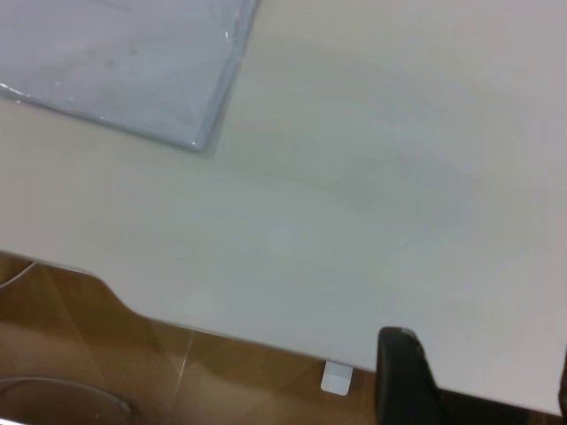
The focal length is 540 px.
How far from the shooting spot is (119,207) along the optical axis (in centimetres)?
46.4

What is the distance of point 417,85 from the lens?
1.675ft

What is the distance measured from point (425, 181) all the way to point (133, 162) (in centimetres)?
26.0

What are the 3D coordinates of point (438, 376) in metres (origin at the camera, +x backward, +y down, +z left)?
(-0.436, 0.128, -0.129)

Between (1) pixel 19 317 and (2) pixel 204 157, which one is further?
(1) pixel 19 317

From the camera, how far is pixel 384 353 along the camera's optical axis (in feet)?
0.365

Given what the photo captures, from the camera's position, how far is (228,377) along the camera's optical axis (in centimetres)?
124.7

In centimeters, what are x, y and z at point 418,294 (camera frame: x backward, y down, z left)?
(-45.4, 6.5, -11.7)

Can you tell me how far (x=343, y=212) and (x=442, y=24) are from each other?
0.220 meters

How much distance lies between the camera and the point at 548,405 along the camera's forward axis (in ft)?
1.421

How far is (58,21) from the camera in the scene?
511 mm

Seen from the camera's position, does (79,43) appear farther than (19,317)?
No

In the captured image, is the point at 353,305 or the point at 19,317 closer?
the point at 353,305

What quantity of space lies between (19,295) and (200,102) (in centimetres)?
99.6

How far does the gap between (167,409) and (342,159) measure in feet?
3.088

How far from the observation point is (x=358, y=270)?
458 millimetres

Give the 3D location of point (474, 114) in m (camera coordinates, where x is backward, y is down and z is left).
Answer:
(-0.505, -0.095, -0.182)

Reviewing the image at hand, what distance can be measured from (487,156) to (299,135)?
172 millimetres

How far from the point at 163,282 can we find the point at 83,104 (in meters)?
0.180

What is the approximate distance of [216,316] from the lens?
441 millimetres

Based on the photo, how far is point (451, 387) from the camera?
1.424 ft
